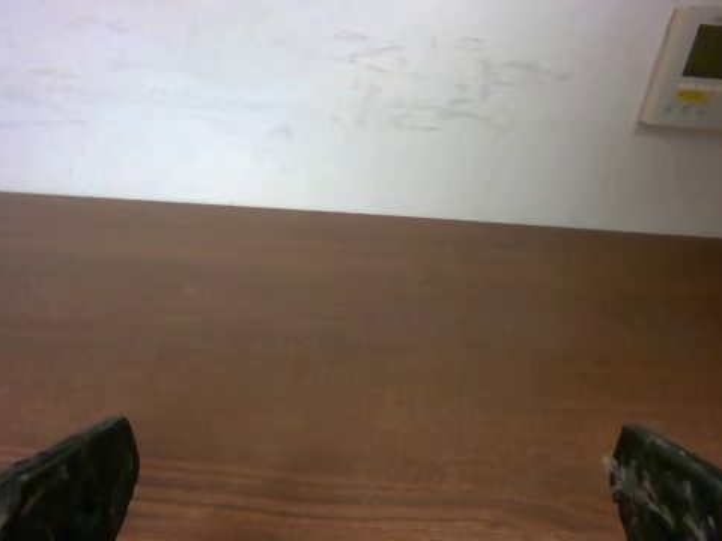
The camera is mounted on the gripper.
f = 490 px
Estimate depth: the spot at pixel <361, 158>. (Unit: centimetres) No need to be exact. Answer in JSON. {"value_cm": 60}
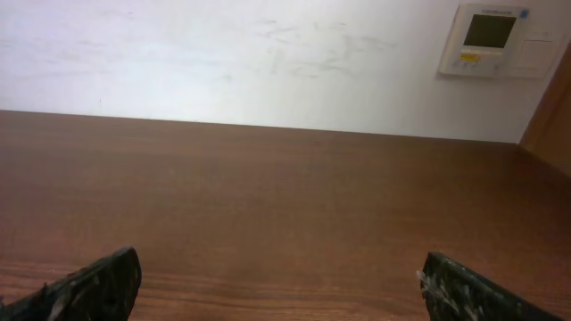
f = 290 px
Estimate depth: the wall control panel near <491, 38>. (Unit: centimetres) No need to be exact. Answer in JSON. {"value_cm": 54}
